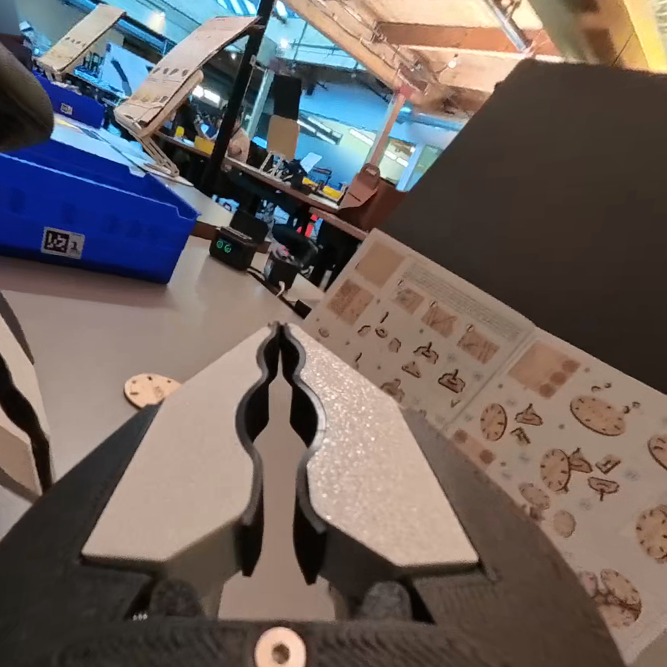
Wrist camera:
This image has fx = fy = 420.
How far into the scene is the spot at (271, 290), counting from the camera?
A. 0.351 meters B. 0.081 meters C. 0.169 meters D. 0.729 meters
D
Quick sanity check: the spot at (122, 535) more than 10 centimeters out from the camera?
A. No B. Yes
A
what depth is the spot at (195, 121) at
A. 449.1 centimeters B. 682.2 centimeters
A
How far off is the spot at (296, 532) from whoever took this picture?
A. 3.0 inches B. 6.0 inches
A
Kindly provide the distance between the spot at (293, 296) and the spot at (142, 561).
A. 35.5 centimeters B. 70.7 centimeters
B
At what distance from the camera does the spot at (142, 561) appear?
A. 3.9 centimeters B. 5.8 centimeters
B
